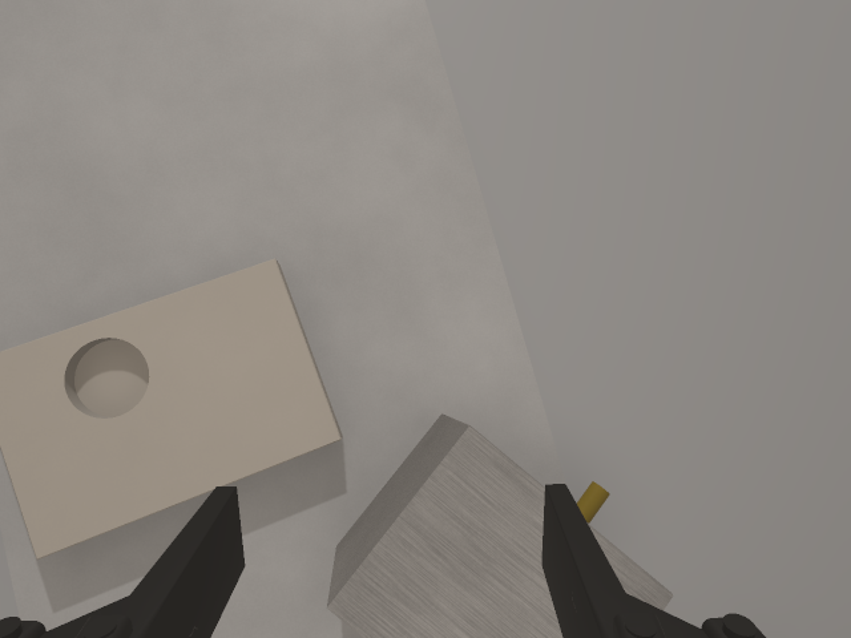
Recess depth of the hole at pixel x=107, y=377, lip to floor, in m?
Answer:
0.008
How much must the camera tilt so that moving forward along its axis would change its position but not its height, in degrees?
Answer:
81
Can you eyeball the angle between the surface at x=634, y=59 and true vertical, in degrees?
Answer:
90
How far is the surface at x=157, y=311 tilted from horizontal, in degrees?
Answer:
0
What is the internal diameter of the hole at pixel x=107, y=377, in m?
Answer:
0.031
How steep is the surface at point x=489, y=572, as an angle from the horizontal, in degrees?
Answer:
0
